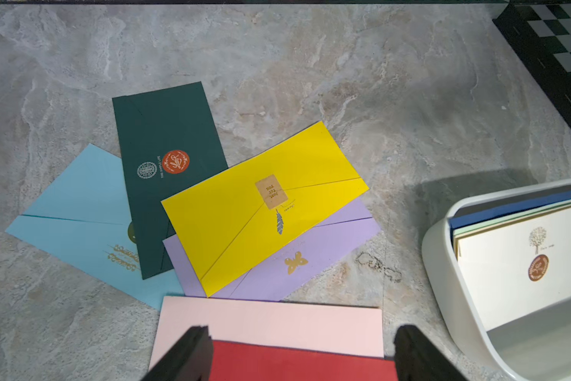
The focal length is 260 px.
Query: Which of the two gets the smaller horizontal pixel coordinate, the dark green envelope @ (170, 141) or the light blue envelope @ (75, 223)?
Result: The light blue envelope
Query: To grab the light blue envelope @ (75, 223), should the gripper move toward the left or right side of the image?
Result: Left
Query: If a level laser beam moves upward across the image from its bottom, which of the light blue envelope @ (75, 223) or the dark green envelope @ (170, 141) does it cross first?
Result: The light blue envelope
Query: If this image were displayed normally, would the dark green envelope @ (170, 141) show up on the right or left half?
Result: Left
